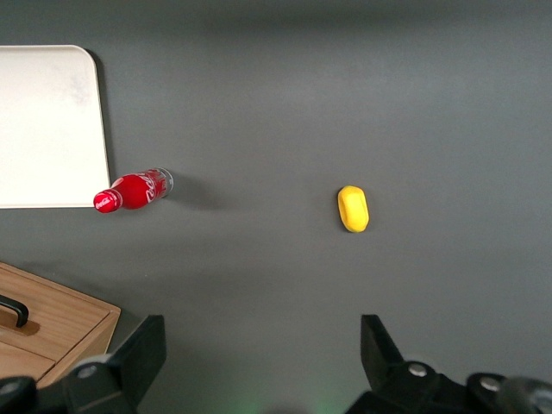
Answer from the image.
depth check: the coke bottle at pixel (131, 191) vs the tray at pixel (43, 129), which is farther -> the tray
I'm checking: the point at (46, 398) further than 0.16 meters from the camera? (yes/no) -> no
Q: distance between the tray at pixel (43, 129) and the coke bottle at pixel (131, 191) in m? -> approx. 0.263 meters
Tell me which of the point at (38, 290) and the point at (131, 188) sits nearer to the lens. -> the point at (131, 188)
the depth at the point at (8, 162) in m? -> approx. 0.581 meters
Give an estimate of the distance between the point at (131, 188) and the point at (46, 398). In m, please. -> approx. 0.393 meters
